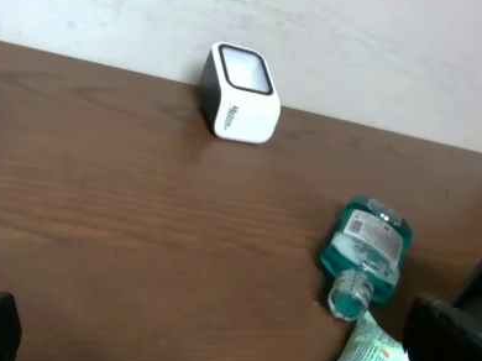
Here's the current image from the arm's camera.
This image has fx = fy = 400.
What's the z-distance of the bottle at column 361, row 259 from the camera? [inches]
From the lens, the bottle at column 361, row 259 is about 14 inches away.

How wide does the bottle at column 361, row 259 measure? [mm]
The bottle at column 361, row 259 is roughly 65 millimeters across.

